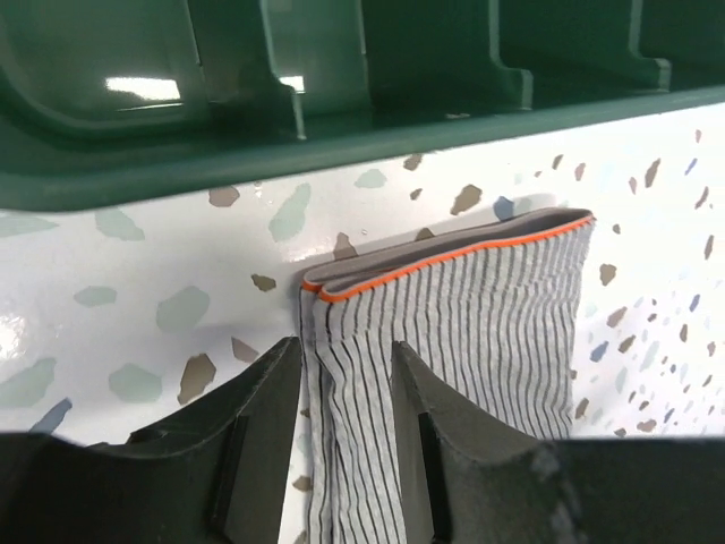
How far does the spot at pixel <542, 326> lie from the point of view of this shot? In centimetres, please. ~24.1 centimetres
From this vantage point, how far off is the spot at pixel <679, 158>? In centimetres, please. ~28.8 centimetres
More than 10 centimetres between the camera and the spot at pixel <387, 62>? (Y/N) Y
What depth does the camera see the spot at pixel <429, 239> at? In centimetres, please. ~19.9 centimetres
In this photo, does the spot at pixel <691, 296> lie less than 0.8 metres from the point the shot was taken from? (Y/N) Y
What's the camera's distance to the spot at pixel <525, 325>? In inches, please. ~9.2 inches
